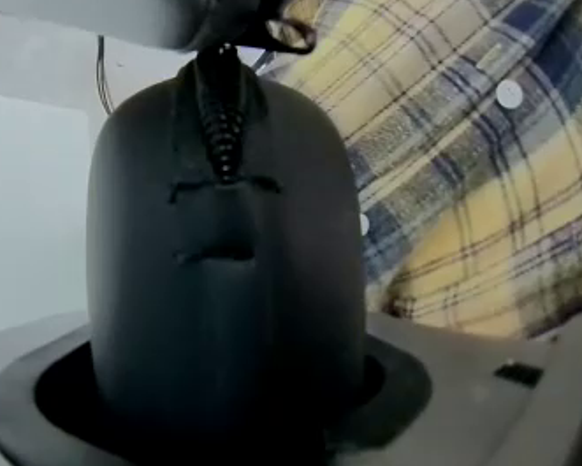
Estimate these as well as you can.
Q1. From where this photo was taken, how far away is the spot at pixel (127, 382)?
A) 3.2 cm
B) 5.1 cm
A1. B

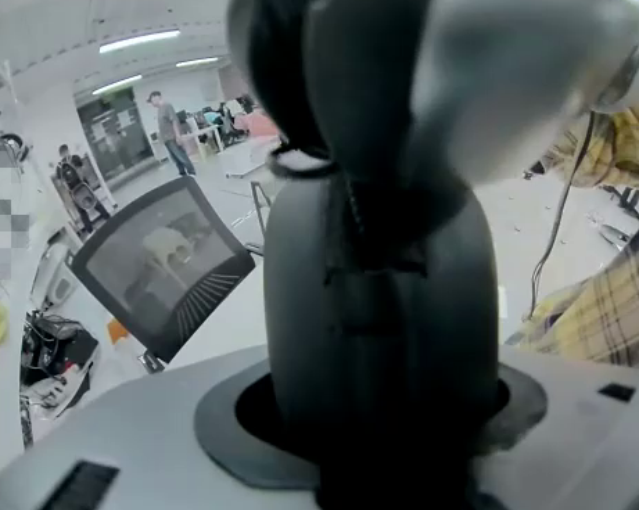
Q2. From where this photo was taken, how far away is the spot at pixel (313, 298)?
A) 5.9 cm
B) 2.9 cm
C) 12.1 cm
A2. A

